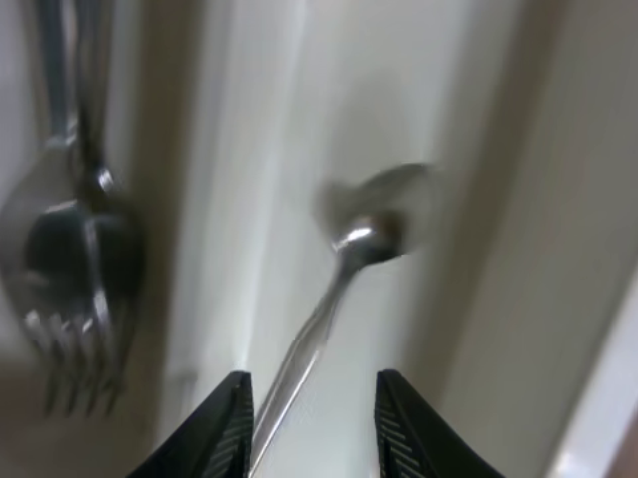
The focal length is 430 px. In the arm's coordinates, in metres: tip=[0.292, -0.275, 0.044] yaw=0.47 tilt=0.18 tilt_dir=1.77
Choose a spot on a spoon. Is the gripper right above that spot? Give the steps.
Spoon: pixel (350, 246)
Going straight down, the gripper lands at: (308, 300)
Offset right in the image ≈ 0.013 m
Offset up in the image ≈ 0.019 m
Image right, in the arm's axes = (cos(yaw), sin(yaw)) = (cos(0.47), sin(0.47)) = (0.892, 0.453)
Image up, in the arm's axes = (-sin(yaw), cos(yaw)) = (-0.453, 0.892)
Move = offset right × image right + offset up × image up = 0.013 × (0.892, 0.453) + 0.019 × (-0.453, 0.892) = (0.003, 0.023) m
Target = tip + move = (0.292, -0.275) + (0.003, 0.023) = (0.295, -0.252) m
Length of the move = √(0.003² + 0.023²) = 0.023 m
Lined up (within 0.02 m)? 0.023 ≥ 0.02, so no
